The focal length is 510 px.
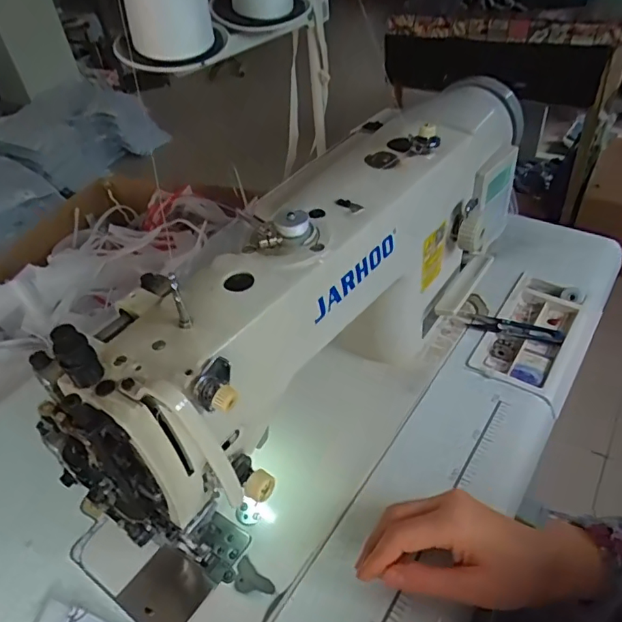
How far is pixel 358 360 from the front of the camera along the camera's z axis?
1.831 feet

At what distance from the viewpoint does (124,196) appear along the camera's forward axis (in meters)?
1.28

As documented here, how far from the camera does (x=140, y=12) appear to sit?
1.635 ft

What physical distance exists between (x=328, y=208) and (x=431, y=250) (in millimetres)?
141

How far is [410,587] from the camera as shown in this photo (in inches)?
14.33

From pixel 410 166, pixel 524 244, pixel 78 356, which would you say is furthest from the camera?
pixel 524 244

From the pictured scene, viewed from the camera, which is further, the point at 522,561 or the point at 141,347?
the point at 522,561

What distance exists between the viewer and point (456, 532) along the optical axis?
35.5cm

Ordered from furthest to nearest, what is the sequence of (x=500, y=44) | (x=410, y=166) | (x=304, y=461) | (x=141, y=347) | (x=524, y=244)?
(x=500, y=44)
(x=524, y=244)
(x=304, y=461)
(x=410, y=166)
(x=141, y=347)

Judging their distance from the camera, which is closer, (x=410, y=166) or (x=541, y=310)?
(x=410, y=166)

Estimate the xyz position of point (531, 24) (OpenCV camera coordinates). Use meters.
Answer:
(0.592, -0.771, 1.367)

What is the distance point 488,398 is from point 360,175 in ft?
0.87

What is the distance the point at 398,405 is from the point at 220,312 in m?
0.29

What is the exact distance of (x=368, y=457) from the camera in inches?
21.86

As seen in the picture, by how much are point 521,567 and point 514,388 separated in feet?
0.72

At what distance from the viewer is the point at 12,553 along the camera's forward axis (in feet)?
1.45

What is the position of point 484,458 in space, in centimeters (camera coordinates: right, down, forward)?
(16.5, 14.0, 48.1)

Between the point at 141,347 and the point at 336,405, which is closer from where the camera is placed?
the point at 141,347

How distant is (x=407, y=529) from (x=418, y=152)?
0.31 metres

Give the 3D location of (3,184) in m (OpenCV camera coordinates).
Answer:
(-1.272, -0.522, 2.103)

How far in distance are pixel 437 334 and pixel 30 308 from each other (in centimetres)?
66.9

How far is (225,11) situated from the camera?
590 millimetres

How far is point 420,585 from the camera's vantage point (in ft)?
1.19
